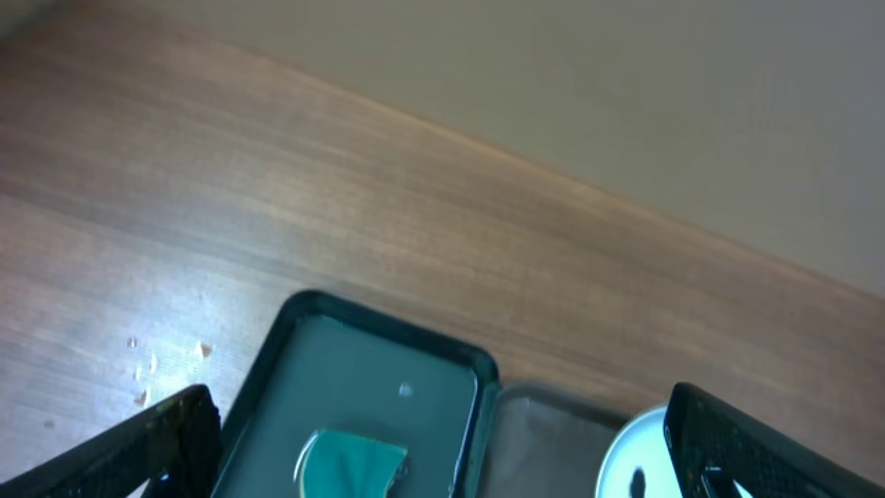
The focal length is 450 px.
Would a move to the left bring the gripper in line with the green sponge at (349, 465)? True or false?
True.

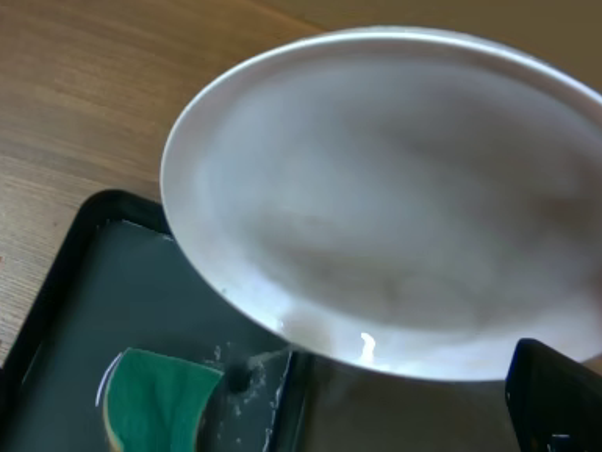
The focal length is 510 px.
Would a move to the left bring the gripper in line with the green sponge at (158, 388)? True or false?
True.

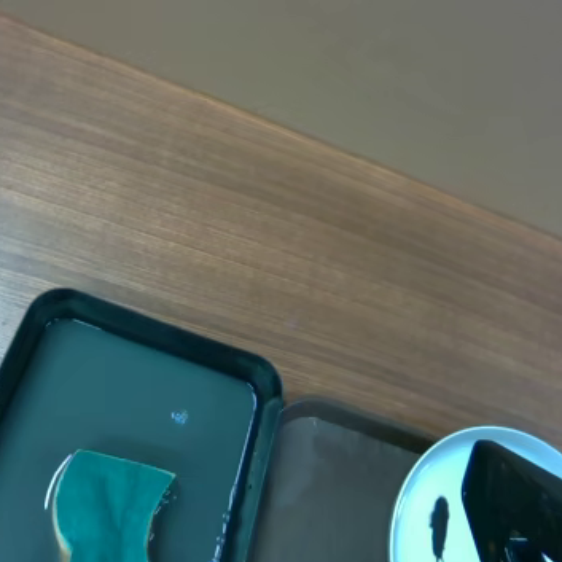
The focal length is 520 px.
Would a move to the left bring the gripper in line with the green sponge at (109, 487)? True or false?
True.

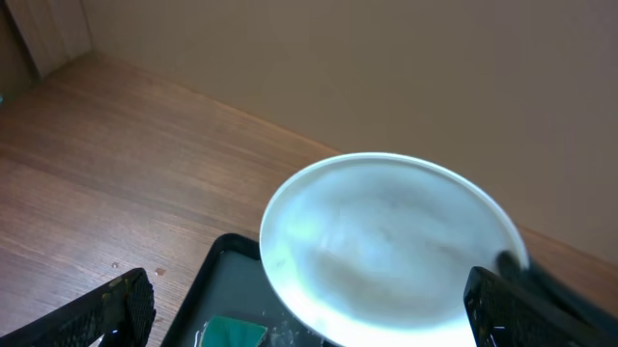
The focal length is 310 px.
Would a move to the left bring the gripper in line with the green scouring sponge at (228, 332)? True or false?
True.

